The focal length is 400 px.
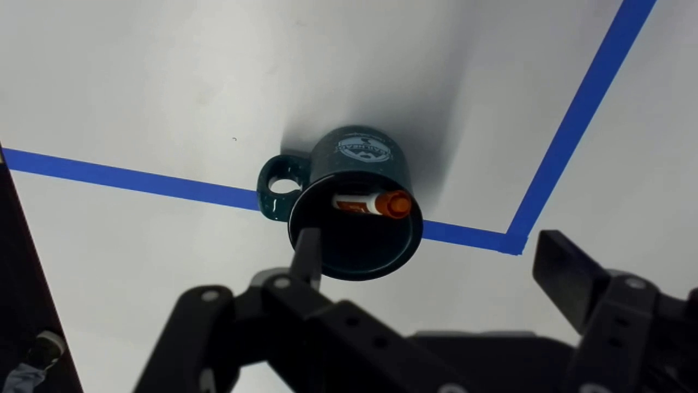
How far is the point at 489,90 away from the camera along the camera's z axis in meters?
0.333

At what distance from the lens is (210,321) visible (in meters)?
0.097

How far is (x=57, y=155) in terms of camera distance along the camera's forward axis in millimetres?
378

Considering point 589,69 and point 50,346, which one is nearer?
point 589,69

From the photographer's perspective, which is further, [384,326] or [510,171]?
[510,171]

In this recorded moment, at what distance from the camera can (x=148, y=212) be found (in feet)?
1.360

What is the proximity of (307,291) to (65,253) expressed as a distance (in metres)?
0.457

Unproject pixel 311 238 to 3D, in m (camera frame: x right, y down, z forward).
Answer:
(-0.015, 0.015, 0.145)

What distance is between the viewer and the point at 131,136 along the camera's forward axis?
1.201 ft

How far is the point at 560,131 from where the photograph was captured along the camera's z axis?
1.152 ft

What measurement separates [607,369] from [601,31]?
31.4 cm

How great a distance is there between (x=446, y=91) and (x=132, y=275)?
40.3 cm

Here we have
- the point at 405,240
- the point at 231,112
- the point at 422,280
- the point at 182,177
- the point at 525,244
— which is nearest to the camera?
the point at 405,240

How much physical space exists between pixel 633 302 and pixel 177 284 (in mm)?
468

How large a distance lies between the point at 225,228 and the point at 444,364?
1.250 ft

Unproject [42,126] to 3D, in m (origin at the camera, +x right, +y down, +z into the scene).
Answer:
(-0.280, -0.064, 0.362)

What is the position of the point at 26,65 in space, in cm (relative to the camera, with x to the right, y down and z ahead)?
(-26.9, -10.9, 33.1)

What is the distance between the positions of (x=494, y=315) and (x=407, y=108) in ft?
0.946

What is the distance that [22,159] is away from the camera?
0.380 meters

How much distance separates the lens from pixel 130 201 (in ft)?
1.335

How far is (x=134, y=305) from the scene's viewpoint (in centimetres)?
49.5

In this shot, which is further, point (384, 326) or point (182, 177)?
point (182, 177)

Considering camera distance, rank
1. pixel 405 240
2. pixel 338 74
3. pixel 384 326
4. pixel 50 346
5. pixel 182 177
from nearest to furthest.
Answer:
pixel 384 326 < pixel 405 240 < pixel 338 74 < pixel 182 177 < pixel 50 346
